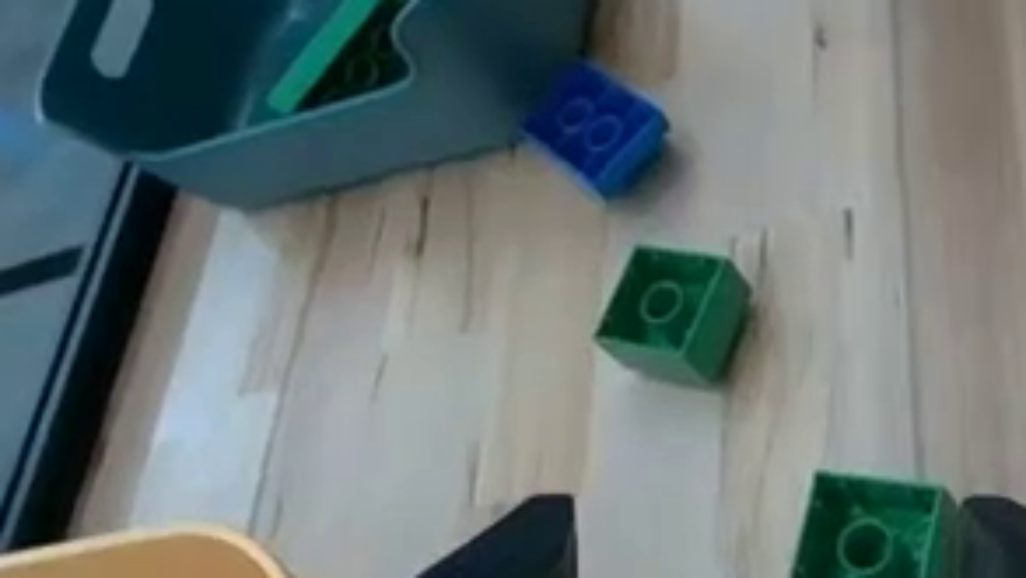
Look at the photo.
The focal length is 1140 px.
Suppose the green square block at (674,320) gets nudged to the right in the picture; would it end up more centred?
No.
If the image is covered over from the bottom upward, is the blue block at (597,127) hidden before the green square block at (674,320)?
No.
